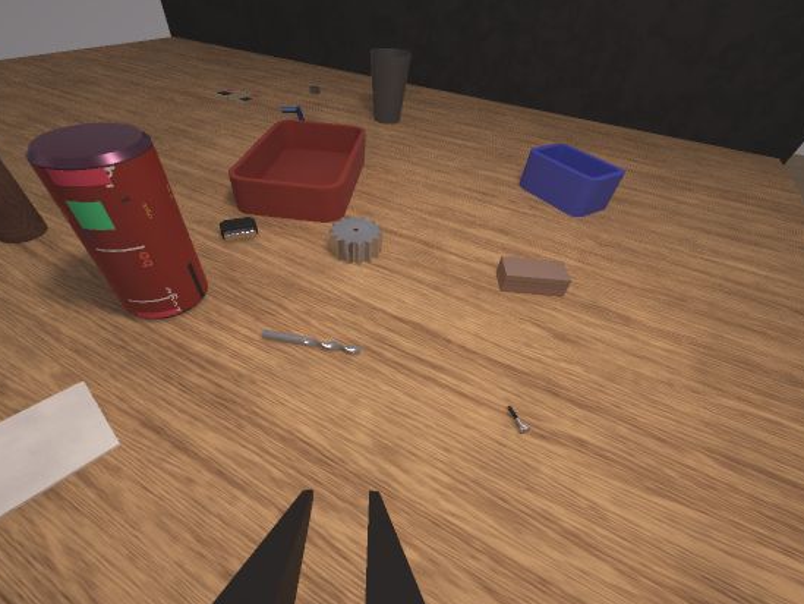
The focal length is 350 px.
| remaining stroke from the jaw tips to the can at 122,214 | 0.14 metres. |
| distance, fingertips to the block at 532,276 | 0.28 metres. |
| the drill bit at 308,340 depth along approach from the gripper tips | 0.16 metres. |
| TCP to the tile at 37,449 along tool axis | 0.09 metres. |
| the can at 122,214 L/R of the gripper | Left. |
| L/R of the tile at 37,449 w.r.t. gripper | Left. |
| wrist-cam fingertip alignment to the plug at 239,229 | Left 0.13 metres and up 0.08 metres. |
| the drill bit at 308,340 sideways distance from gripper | Left 0.04 metres. |
